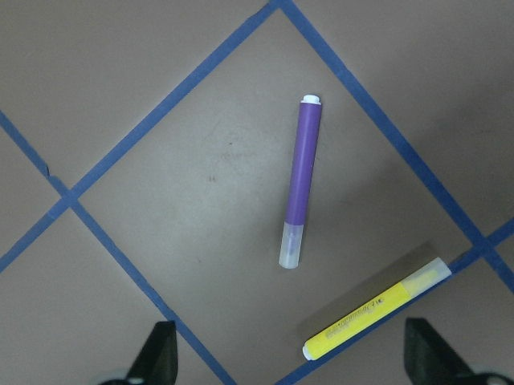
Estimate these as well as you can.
Sideways, where's the yellow pen at [434, 272] compared to the fingertips?
1: left by 12.0 cm 2: right by 12.0 cm
2: right by 12.0 cm
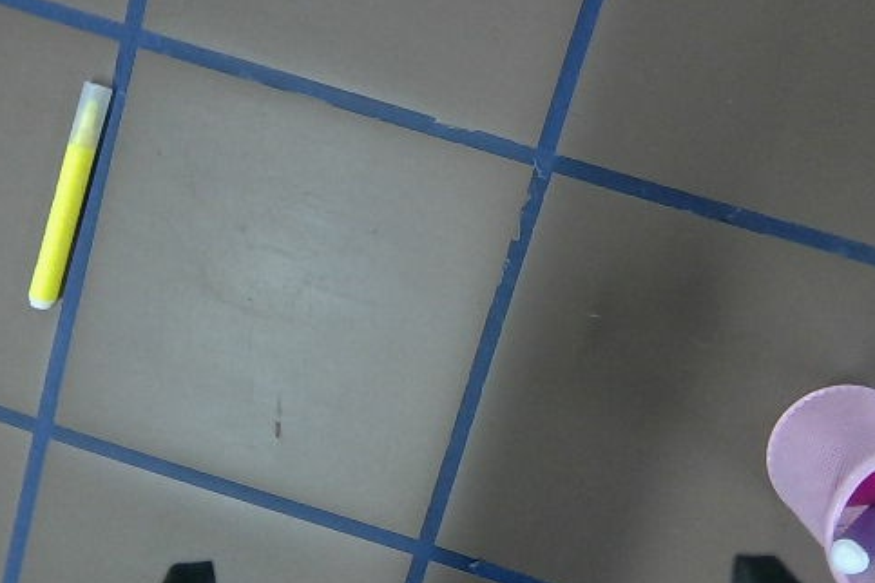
Sideways, where's the yellow pen at [95, 98] compared to the fingertips?
1: right by 18.7 cm 2: left by 18.7 cm
2: left by 18.7 cm
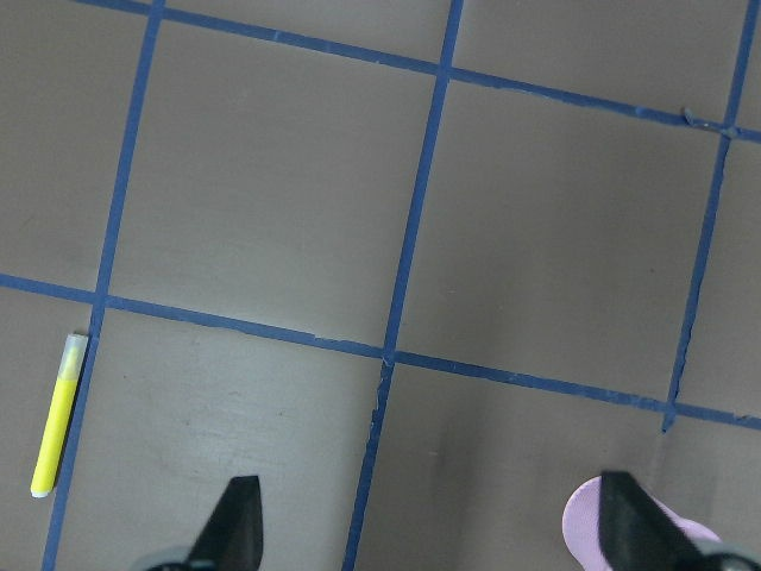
Sideways, where's the yellow pen at [64, 391] compared to the fingertips?
1: left by 27.0 cm 2: right by 27.0 cm
1: left by 27.0 cm
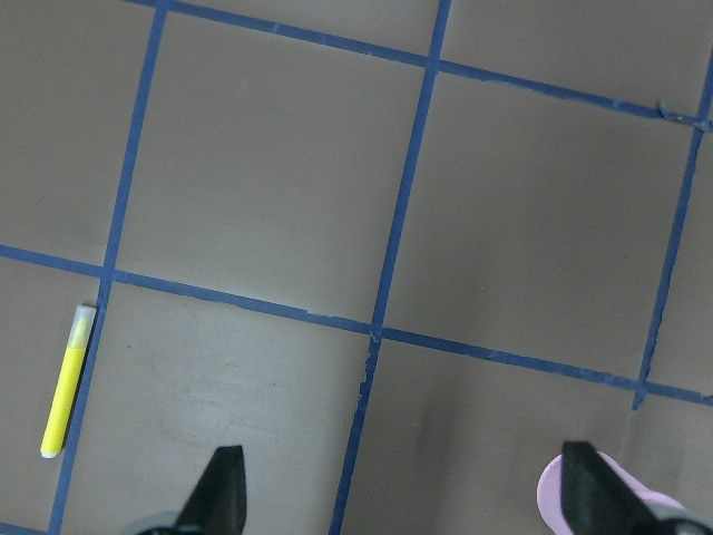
Sideways, where's the yellow pen at [68, 381] compared to the fingertips?
1: left by 26.4 cm 2: right by 26.4 cm
1: left by 26.4 cm
